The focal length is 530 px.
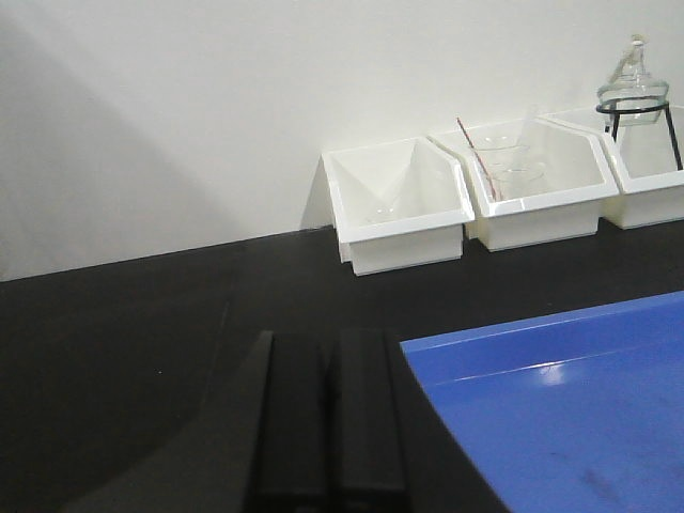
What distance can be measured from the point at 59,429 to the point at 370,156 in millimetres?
527

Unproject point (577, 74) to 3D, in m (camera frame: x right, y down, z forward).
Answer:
(0.367, -0.236, 0.782)

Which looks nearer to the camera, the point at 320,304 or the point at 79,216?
the point at 320,304

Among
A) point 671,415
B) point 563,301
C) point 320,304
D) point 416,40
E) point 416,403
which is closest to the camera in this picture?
point 416,403

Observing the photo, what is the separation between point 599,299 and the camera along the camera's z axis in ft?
1.625

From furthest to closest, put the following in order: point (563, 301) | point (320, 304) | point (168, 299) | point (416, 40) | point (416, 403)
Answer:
1. point (416, 40)
2. point (168, 299)
3. point (320, 304)
4. point (563, 301)
5. point (416, 403)

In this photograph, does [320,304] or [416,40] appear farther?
[416,40]

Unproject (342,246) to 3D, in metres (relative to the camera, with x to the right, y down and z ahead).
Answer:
(0.018, 0.015, 0.644)

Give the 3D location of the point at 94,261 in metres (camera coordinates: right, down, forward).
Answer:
(-0.353, 0.041, 0.805)

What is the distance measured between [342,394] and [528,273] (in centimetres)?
52.4

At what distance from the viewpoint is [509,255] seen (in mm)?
608

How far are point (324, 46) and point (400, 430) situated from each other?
715 millimetres

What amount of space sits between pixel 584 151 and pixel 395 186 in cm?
26.5

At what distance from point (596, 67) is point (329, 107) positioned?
399 mm

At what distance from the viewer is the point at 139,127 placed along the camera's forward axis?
29.39 inches

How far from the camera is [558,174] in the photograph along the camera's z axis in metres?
0.698

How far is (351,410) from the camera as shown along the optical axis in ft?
0.272

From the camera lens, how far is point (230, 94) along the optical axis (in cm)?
74.4

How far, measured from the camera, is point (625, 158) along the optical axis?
780mm

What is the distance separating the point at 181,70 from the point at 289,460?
0.728 metres

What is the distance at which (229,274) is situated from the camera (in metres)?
0.705

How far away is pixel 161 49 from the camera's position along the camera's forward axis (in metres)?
0.717
